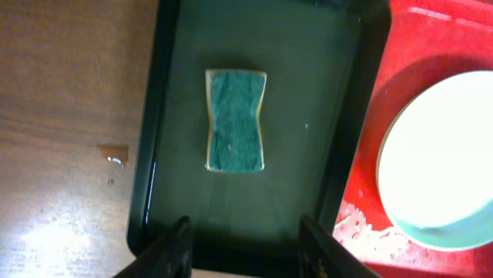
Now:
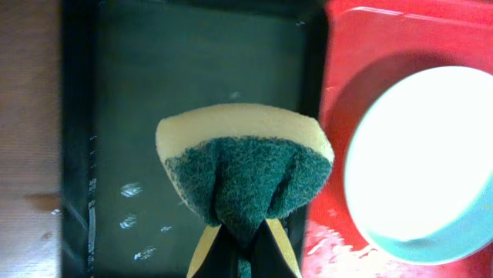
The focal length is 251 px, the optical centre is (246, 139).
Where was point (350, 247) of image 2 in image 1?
[372, 226]
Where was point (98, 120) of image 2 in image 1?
[170, 85]
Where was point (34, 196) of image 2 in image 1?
[106, 146]
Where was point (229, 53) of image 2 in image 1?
[291, 39]
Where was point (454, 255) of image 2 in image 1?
[464, 245]
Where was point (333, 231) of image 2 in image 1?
[358, 210]
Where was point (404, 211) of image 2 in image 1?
[424, 201]
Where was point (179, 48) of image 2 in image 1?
[249, 29]
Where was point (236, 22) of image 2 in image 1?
[301, 11]
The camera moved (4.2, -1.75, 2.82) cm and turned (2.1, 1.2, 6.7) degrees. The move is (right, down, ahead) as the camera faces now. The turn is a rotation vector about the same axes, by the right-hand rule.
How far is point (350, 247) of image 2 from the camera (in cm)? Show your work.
Match in image 1: (372, 226)
Lens distortion: small
Without the rotation = (372, 226) rotated by (-2.1, -1.2, -6.7) degrees = (377, 220)
Parallax in x = 377 - 350 = 27 px
Pixels from centre = 377 - 246 = 131 px
Depth = (focal length * move right - pixels from centre * move ahead) / parallax = (251 * 4.2 - 131 * 2.82) / 27 = (1054.2 - 369.42) / 27 = 684.78 / 27 = 25.4 cm
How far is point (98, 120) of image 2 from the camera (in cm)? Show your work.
Match in image 1: (170, 85)
Lens distortion: small
Without the rotation = (170, 85) rotated by (-2.1, -1.2, -6.7) degrees = (159, 104)
Parallax in x = 159 - 98 = 61 px
Pixels from centre = 159 - 246 = -87 px
Depth = (focal length * move right - pixels from centre * move ahead) / parallax = (251 * 4.2 - (-87) * 2.82) / 61 = (1054.2 - (-245.34)) / 61 = 1299.54 / 61 = 21.3 cm
